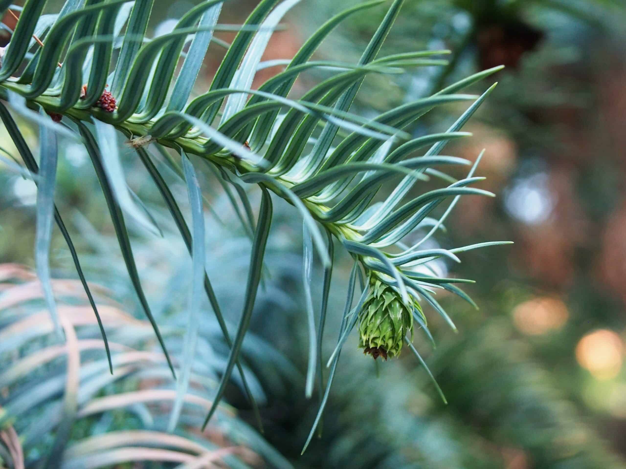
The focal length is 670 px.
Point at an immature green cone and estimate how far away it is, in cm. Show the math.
Position in the image: (384, 321)
Edges: (383, 357), (386, 284)
Apparent size = sqrt((386 - 383)**2 + (357 - 284)**2) = 73 px
True size ~ 1.4 cm
Distance = focal length * true size / apparent size = 670 * 1.4 / 73 = 12.8 cm
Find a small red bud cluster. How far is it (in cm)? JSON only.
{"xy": [103, 100], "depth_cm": 12.4}
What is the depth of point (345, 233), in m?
0.137
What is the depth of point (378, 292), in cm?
13.3
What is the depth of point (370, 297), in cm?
13.5
